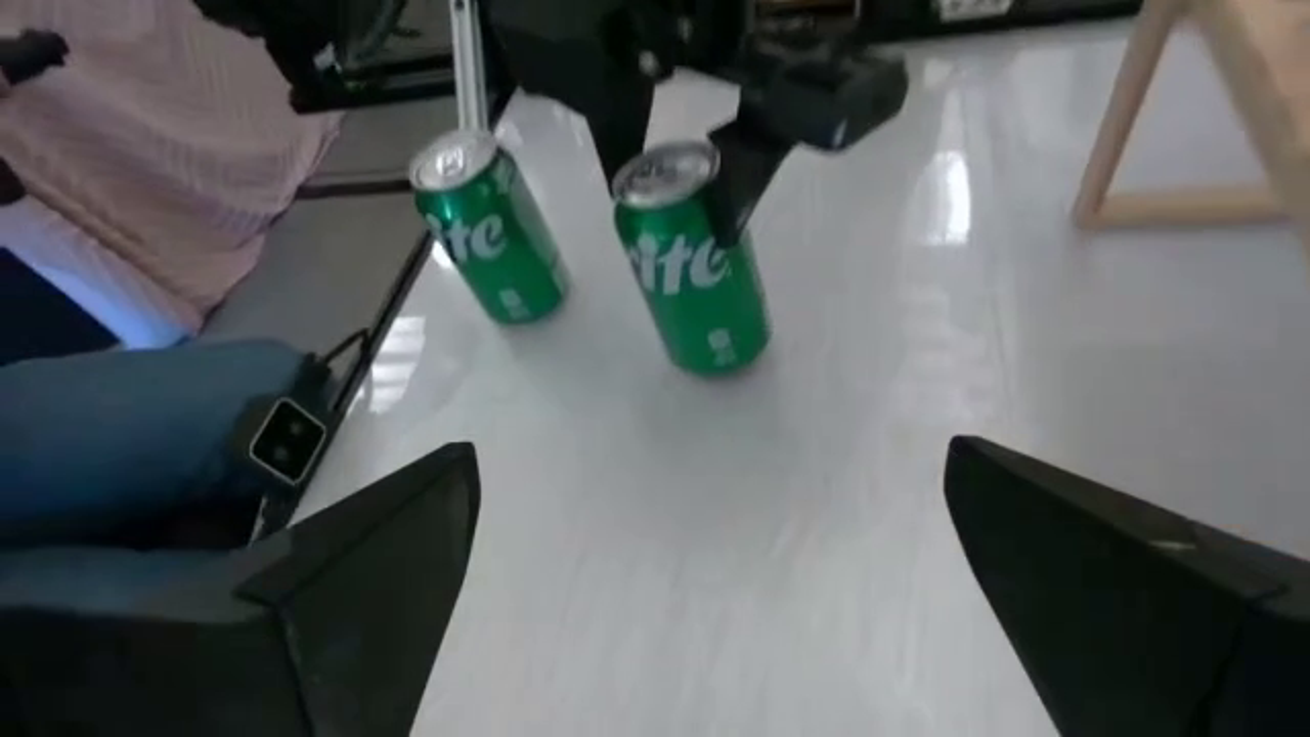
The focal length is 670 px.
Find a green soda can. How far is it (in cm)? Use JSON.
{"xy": [699, 277], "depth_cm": 33.0}
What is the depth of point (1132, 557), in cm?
7.0
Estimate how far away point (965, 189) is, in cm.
45.9
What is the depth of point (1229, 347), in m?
0.35
